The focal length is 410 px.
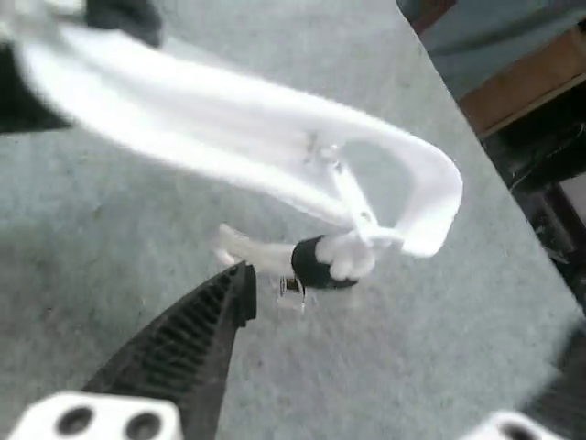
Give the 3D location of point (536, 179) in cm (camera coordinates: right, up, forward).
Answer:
(94.8, 13.8, 159.8)

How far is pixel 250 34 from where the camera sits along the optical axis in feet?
1.33

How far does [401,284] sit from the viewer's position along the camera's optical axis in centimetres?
38.8

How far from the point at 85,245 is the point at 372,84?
0.32 meters

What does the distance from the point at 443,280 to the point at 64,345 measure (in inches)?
12.96

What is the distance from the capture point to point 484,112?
47.21 inches

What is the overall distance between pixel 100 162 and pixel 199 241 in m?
0.09

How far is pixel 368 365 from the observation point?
1.151 feet

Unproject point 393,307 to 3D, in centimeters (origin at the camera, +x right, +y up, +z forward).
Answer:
(9.5, -8.4, 37.7)

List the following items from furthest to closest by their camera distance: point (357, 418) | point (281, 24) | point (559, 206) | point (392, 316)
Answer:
point (559, 206), point (281, 24), point (392, 316), point (357, 418)

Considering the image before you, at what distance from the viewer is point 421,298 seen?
1.288 ft

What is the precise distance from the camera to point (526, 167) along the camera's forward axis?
5.183ft

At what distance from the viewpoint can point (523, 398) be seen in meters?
0.40

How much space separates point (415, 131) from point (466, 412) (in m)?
0.28

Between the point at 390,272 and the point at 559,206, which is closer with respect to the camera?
the point at 390,272

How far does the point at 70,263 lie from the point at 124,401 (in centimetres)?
24.6

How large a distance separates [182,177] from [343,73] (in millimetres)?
213

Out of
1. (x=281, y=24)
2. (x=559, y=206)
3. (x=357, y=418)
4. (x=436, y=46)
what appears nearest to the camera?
(x=357, y=418)

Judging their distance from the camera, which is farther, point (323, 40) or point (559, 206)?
point (559, 206)

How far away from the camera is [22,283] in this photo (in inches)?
10.73

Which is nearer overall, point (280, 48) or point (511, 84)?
point (280, 48)

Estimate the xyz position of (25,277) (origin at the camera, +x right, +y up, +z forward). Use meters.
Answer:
(-0.173, -0.041, 0.274)

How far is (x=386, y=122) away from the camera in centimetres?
44.2
